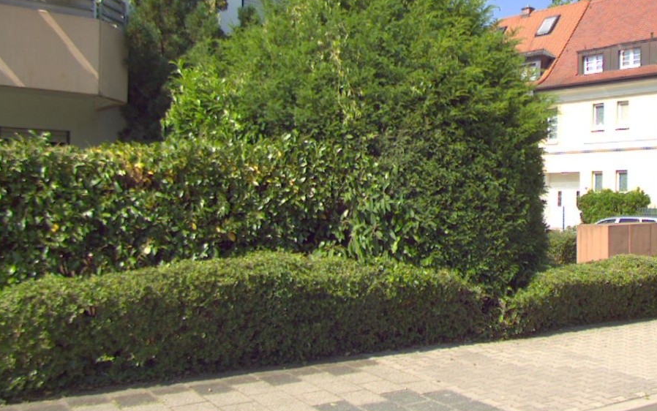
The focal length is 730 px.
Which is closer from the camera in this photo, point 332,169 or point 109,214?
point 109,214

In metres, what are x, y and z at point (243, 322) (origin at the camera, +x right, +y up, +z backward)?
(-0.74, -0.99, -6.39)

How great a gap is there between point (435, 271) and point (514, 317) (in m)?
1.27

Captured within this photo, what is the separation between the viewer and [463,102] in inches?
310

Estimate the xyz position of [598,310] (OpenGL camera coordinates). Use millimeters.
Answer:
(3305, -1235, -8729)

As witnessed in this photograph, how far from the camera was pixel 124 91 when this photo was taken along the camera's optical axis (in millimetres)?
9663

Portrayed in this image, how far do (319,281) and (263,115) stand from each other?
198 cm

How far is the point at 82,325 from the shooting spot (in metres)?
5.49

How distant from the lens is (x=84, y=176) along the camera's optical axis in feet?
21.5

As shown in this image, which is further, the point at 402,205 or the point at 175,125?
the point at 175,125

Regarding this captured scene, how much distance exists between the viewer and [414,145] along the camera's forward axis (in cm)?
743

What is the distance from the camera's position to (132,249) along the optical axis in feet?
21.0

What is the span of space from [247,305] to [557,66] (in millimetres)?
33719

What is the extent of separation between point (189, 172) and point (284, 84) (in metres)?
1.72

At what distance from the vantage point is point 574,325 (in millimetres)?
8415

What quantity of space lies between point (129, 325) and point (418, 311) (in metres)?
2.93

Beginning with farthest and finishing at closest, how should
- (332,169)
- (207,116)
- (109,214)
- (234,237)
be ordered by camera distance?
1. (207,116)
2. (332,169)
3. (234,237)
4. (109,214)

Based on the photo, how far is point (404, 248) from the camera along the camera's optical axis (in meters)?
7.44

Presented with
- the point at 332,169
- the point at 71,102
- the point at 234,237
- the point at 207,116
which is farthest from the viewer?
the point at 71,102

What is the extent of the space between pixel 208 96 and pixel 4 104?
3.76 metres

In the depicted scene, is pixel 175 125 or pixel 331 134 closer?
pixel 331 134

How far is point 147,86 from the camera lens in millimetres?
9900

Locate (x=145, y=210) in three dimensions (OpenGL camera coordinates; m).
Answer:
(-1.61, -0.04, -6.47)
